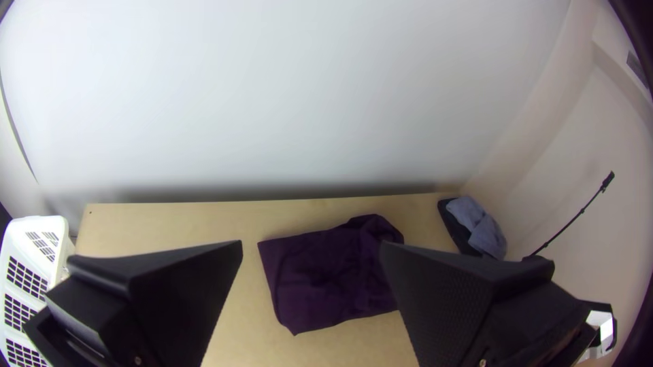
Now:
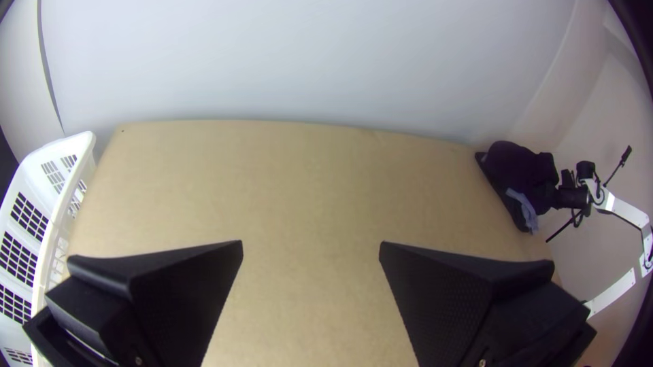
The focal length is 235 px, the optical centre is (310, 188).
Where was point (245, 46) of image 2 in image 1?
[189, 123]
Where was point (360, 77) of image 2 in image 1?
[312, 141]
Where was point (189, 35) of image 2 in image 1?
[134, 114]
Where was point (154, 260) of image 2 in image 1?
on the gripper
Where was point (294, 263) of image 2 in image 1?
[241, 349]
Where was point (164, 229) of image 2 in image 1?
hidden
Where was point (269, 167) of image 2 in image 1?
hidden
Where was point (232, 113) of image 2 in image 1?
[188, 182]
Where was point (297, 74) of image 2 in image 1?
[245, 145]
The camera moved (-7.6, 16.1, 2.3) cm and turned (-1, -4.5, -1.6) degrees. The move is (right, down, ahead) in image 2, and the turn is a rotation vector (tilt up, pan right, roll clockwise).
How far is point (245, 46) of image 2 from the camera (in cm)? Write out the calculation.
Match in image 1: (189, 123)
Lens distortion: too large to triangulate
Estimated depth ≈ 44.1 cm
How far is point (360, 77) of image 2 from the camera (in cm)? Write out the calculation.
Match in image 1: (312, 141)
Lens distortion: too large to triangulate
Estimated depth ≈ 55.4 cm
